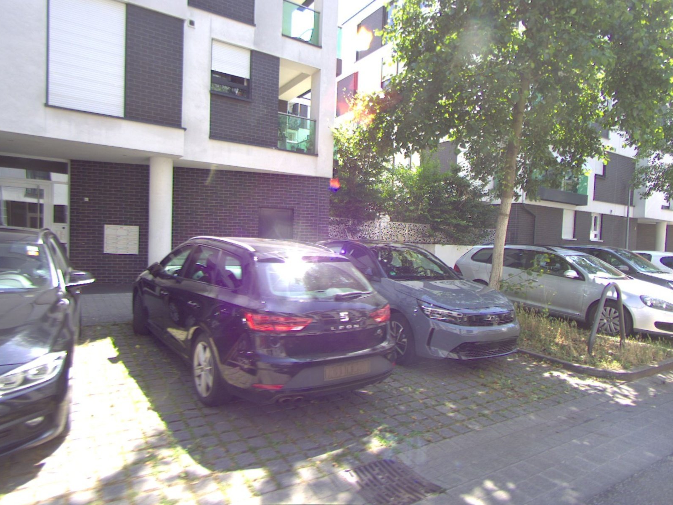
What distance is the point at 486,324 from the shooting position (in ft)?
16.1

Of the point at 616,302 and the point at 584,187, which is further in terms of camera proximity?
the point at 584,187

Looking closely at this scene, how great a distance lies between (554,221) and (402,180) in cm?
810

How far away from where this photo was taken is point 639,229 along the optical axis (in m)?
26.1

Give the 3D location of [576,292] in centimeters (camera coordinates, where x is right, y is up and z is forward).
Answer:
(439, -71, 784)

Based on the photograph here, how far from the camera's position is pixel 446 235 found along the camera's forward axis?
613 inches

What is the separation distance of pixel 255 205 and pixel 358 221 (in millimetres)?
3272

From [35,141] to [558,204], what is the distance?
18.9 m

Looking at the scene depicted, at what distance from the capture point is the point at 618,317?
7.07 meters

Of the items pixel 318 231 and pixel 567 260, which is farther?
pixel 318 231

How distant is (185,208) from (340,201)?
4438 mm

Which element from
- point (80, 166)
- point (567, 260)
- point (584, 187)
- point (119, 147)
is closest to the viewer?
point (567, 260)

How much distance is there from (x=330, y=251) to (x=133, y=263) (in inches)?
323

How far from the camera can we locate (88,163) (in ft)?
33.0

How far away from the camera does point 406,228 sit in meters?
14.8

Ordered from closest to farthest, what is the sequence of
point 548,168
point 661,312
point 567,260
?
point 661,312
point 567,260
point 548,168

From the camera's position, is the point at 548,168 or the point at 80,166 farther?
the point at 80,166

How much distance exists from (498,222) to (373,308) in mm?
4573

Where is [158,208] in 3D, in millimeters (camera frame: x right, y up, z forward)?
(-4110, 978, 9341)

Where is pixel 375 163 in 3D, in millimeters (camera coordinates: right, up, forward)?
(1216, 2703, 13208)

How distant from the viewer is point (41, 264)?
145 inches

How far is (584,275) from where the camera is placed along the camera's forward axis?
7.79 m

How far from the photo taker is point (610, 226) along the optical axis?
2137 cm
